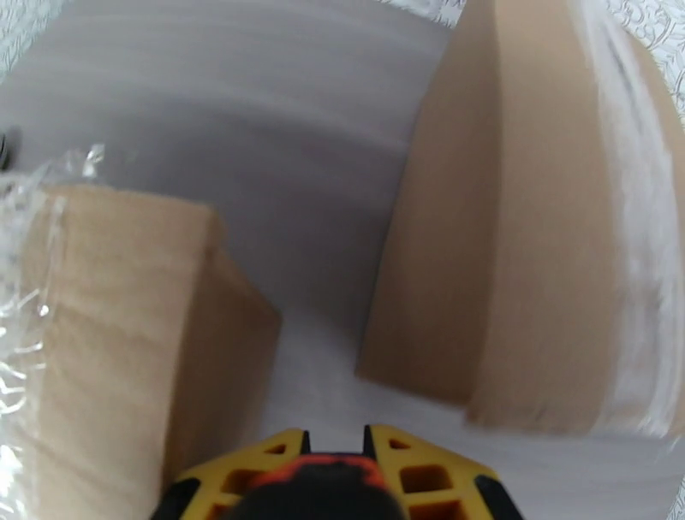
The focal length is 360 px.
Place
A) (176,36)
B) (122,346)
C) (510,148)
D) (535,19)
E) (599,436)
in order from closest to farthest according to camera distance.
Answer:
1. (122,346)
2. (510,148)
3. (535,19)
4. (599,436)
5. (176,36)

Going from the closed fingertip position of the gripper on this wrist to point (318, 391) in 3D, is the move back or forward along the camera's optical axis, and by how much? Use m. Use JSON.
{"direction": "forward", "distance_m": 0.123}

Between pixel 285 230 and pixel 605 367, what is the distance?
0.203 m

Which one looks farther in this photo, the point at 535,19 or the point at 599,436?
the point at 599,436

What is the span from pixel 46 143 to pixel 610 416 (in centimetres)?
42.2

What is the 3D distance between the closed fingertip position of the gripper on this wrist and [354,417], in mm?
130

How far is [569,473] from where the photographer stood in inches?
8.19

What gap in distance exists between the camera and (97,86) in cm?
25.6

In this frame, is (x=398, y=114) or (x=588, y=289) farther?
(x=398, y=114)

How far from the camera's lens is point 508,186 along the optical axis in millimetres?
77

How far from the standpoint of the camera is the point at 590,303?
0.071 metres

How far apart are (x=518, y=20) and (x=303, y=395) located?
227 millimetres

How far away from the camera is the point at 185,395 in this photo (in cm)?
6.4

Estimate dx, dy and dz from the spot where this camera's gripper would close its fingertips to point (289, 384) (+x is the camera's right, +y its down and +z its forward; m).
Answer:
(-0.032, 0.027, 0.123)

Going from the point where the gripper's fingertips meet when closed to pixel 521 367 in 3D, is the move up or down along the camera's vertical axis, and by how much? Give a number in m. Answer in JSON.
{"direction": "up", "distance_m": 0.027}

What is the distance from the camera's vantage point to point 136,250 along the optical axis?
6.3cm

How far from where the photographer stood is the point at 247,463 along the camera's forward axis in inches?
2.66

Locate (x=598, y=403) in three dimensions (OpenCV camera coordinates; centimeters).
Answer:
(6.5, 3.5, 6.5)

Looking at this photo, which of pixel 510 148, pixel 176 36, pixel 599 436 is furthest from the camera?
pixel 176 36

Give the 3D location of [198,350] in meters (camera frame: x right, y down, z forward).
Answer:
(-0.029, 0.018, 0.069)

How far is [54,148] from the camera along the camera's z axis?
0.236 metres

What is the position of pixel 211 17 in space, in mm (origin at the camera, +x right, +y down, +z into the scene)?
(-132, -254, 287)

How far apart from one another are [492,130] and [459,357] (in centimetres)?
6.2

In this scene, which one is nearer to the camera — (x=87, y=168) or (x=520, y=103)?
(x=520, y=103)

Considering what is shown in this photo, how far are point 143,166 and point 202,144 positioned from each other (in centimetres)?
5.1

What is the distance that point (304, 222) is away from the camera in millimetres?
239

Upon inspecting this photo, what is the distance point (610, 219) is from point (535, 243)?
33 mm
